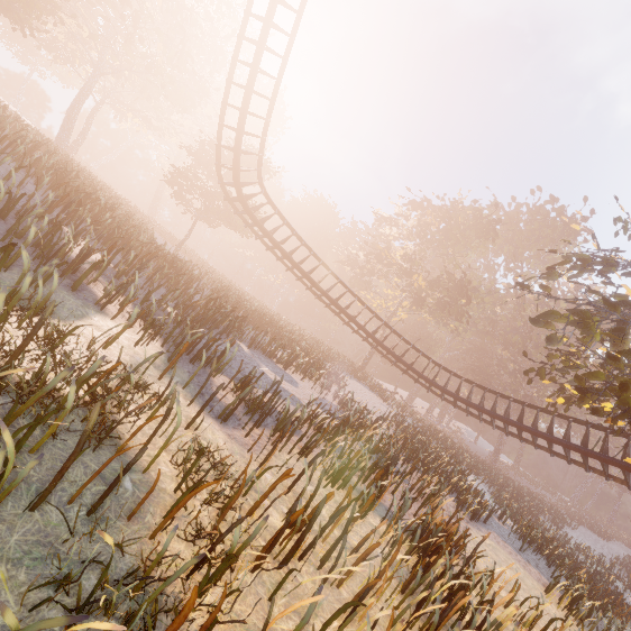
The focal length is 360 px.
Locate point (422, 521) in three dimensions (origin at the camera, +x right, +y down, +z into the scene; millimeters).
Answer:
(2850, 5446, 9279)

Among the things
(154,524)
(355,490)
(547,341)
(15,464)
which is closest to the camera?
(15,464)

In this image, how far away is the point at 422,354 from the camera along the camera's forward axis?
2533 centimetres

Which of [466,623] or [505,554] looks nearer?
[466,623]

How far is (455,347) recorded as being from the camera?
2674 inches

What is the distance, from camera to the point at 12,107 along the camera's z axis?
5415cm

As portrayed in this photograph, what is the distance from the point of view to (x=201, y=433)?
6.97 metres

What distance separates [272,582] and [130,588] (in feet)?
6.62

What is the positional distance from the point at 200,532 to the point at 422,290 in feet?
129

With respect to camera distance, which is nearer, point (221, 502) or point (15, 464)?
point (15, 464)

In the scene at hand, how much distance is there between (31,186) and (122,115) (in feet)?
143

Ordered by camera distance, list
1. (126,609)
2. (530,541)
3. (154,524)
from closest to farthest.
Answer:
1. (126,609)
2. (154,524)
3. (530,541)

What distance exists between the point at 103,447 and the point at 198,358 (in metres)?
4.79

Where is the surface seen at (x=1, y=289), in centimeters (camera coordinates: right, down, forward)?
(-376, -31, 450)

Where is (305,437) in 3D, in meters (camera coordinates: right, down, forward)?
(-0.26, 3.73, 10.93)

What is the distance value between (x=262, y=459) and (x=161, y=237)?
3933 centimetres

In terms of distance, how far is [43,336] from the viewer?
5.87 m

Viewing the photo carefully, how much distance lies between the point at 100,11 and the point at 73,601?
4871cm

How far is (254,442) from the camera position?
7522mm

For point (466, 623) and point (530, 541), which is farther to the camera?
point (530, 541)

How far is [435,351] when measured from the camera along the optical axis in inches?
2114

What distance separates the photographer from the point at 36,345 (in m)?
5.81

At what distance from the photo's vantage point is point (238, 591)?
4.01m
